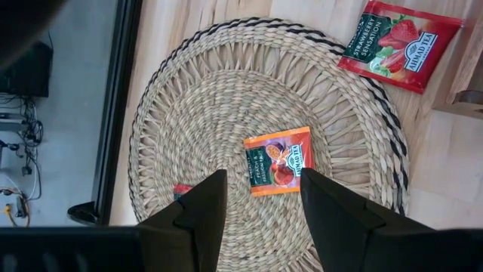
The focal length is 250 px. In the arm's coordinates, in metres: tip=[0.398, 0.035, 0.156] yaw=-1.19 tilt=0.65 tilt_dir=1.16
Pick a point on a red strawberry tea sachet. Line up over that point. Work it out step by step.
Red strawberry tea sachet: pixel (401, 38)
Going straight down, the gripper lands at: (325, 170)
Offset right in the image ≈ 0.070 m
Offset up in the image ≈ 0.114 m
Image right, in the arm's axes = (cos(yaw), sin(yaw)) = (cos(-1.19), sin(-1.19)) = (0.372, -0.928)
Image up, in the arm's axes = (-sin(yaw), cos(yaw)) = (0.928, 0.372)
Move = offset right · image right + offset up · image up = 0.070 · (0.372, -0.928) + 0.114 · (0.928, 0.372) = (0.132, -0.023) m
Goal = tip + move = (0.398, 0.035) + (0.132, -0.023) = (0.530, 0.012) m
Length of the move = √(0.132² + (-0.023)²) = 0.134 m
Lined up before the move (within 0.02 m)? 0.134 ≥ 0.02, so no
